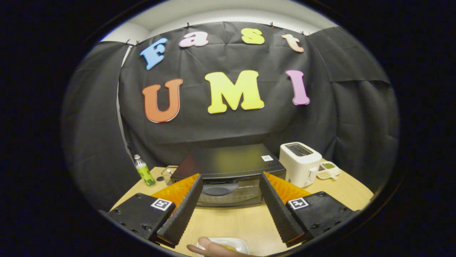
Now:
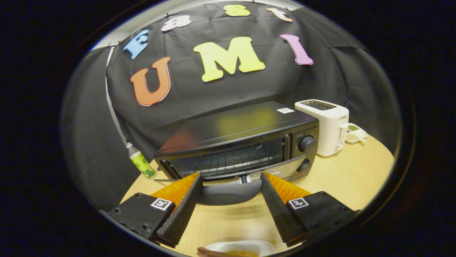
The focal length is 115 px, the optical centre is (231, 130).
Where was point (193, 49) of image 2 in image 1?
[205, 77]
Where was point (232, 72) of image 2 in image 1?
[234, 108]
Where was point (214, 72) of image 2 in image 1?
[219, 105]
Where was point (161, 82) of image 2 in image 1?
[171, 104]
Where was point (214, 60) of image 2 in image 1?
[221, 93]
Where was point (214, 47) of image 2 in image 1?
[223, 78]
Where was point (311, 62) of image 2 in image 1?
[307, 101]
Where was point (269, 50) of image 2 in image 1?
[271, 88]
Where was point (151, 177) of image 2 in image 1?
[151, 185]
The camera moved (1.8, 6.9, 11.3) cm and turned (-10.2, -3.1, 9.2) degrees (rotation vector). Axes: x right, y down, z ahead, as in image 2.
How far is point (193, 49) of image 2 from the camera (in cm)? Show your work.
Match in image 1: (205, 77)
Lens distortion: too large to triangulate
Depth by eye ~ 47.0 cm
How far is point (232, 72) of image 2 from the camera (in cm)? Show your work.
Match in image 1: (234, 108)
Lens distortion: too large to triangulate
Depth by eye ~ 51.7 cm
